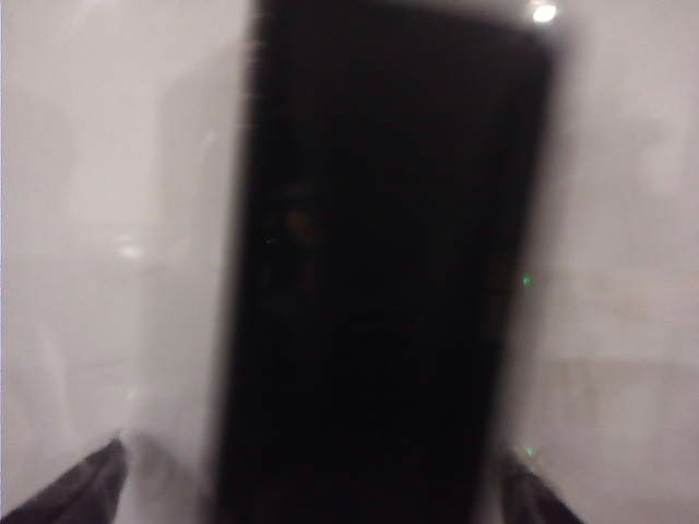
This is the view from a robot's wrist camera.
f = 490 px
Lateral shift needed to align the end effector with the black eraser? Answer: right: 14 mm
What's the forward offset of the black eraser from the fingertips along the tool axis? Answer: 23 mm
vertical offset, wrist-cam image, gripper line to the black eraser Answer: up: 29 mm
